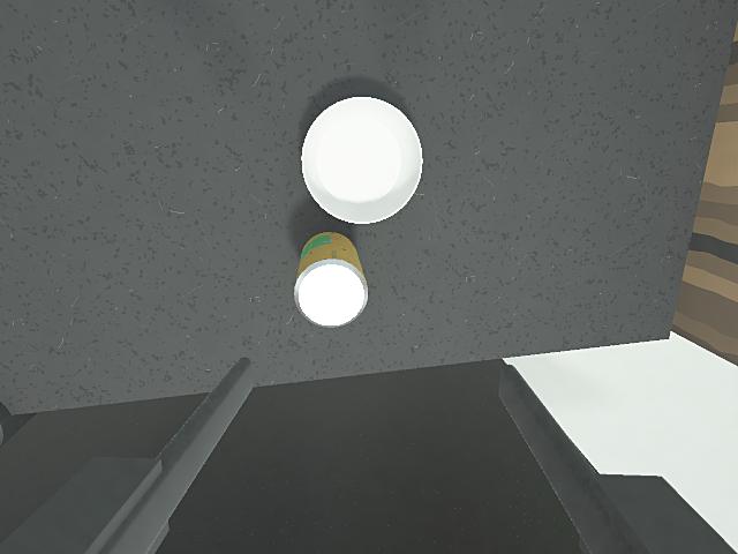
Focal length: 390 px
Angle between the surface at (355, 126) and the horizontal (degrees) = 0 deg
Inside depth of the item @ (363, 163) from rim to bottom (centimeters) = 4.4 cm
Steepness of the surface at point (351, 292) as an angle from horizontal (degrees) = 0 deg
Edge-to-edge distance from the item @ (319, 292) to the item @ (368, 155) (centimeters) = 2.3 cm
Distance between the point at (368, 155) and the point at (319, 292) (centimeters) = 17.2 cm
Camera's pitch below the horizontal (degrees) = 70 deg
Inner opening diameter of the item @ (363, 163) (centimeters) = 11.6 cm
